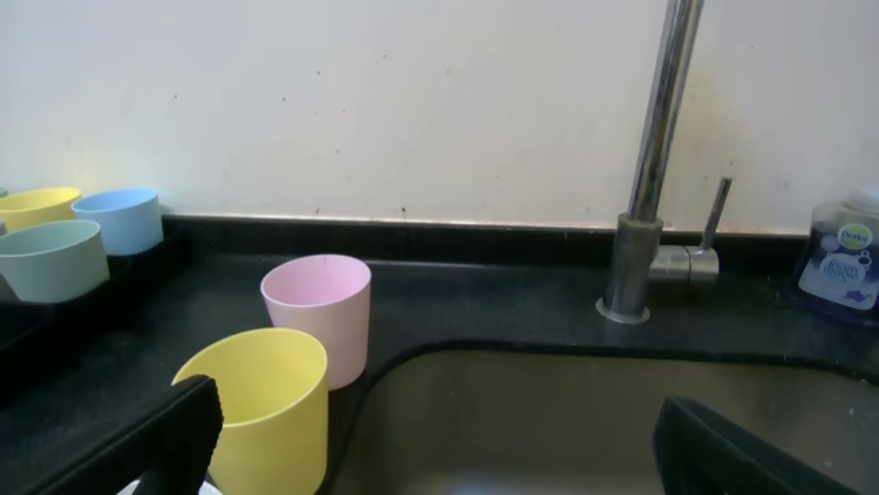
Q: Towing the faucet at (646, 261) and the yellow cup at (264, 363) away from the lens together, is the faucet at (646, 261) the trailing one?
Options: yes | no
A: no
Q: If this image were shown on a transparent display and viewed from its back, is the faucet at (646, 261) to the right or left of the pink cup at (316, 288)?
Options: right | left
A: left
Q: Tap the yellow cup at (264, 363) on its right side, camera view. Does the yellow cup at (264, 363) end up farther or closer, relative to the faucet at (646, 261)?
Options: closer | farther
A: farther
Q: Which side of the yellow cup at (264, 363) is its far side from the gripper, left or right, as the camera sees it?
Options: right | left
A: left
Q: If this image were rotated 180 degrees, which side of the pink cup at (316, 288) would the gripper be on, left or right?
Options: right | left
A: left
